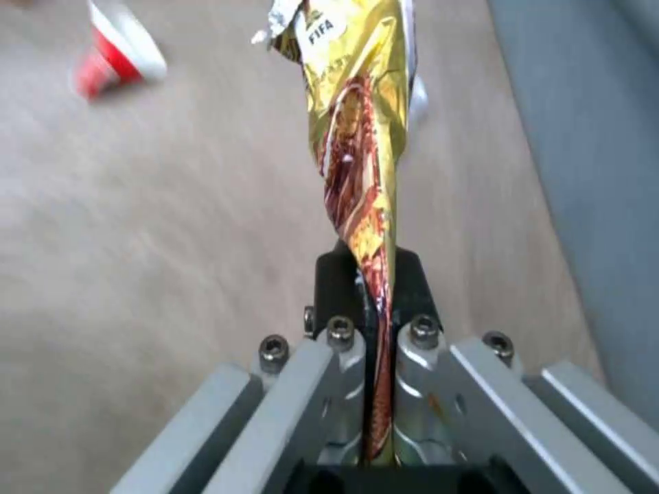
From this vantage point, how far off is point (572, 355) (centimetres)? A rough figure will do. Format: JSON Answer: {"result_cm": 36}
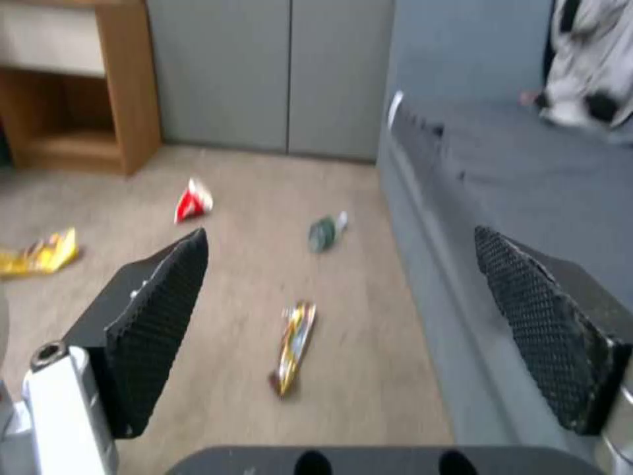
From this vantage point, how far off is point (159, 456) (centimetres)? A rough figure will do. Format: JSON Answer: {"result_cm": 50}
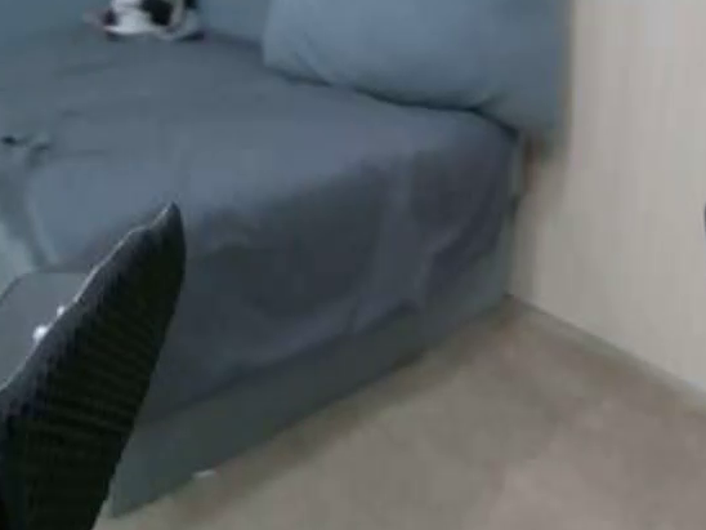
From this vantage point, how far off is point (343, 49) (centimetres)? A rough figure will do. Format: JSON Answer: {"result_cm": 116}
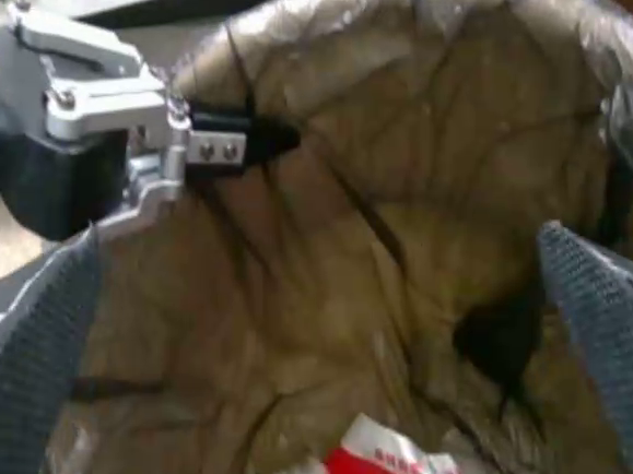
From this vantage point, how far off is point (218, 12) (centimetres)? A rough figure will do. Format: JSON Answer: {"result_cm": 81}
